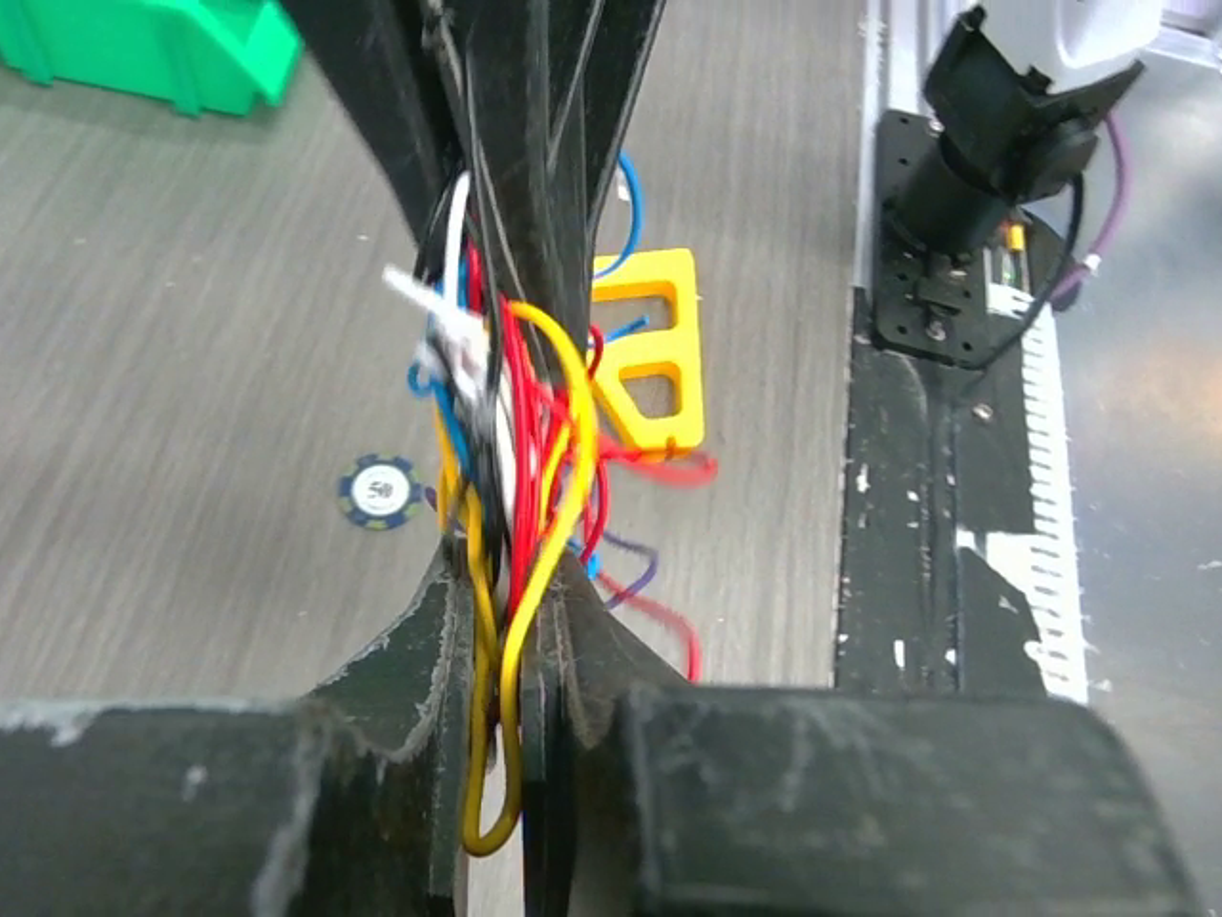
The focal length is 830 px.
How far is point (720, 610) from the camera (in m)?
0.40
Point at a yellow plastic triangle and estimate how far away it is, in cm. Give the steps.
Position in the image: (659, 352)
Endpoints: (604, 354), (702, 350)
Span in the image = sqrt((702 - 604)^2 + (354 - 350)^2) = 98 px
Physical span ≈ 5.4 cm
Depth = focal length * physical span / span in the image = 830 * 5.4 / 98 = 45.7 cm
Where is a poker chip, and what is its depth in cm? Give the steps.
Position in the image: (377, 495)
Endpoints: (379, 455), (379, 530)
Span in the image = 530 - 455 = 75 px
Physical span ≈ 3.8 cm
Depth = focal length * physical span / span in the image = 830 * 3.8 / 75 = 42.1 cm
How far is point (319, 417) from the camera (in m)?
0.42
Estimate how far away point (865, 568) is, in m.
0.42
